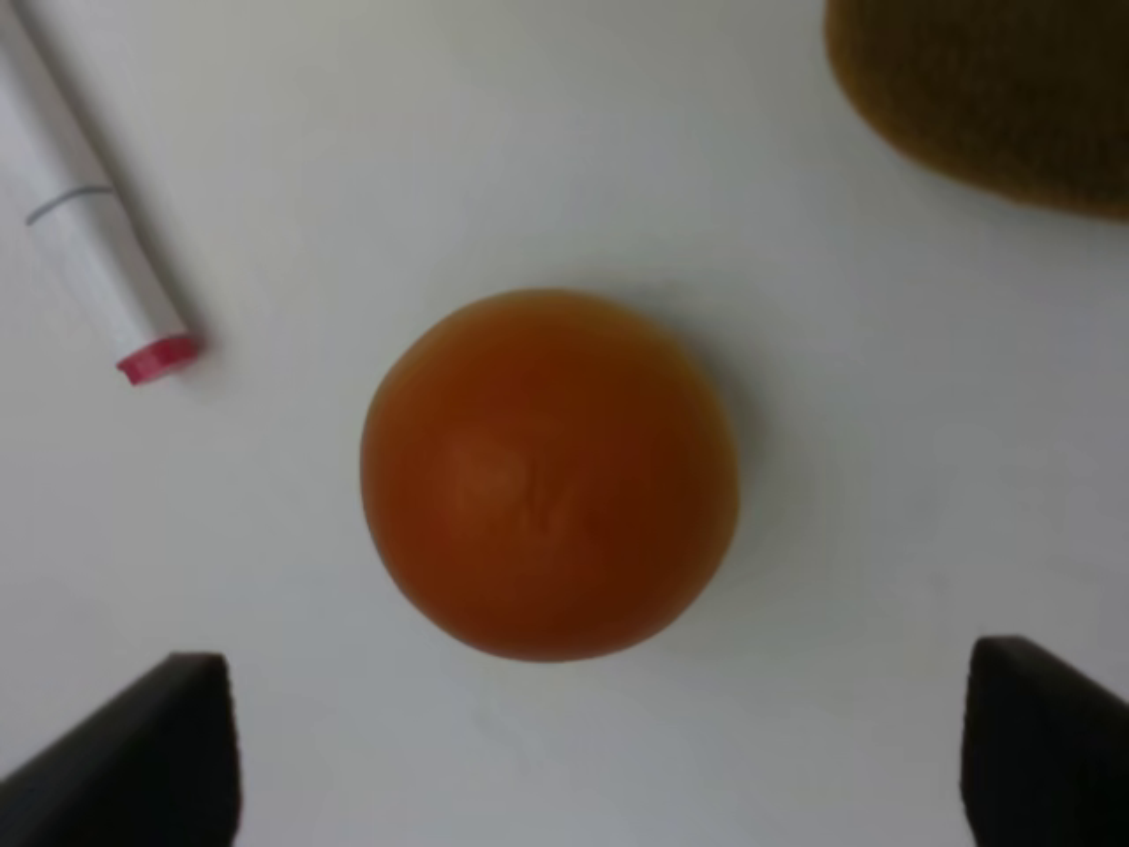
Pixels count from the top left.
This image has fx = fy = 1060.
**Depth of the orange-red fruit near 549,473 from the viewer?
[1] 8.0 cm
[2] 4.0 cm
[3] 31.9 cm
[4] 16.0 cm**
[4] 16.0 cm

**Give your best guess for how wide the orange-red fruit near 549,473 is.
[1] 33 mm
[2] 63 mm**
[2] 63 mm

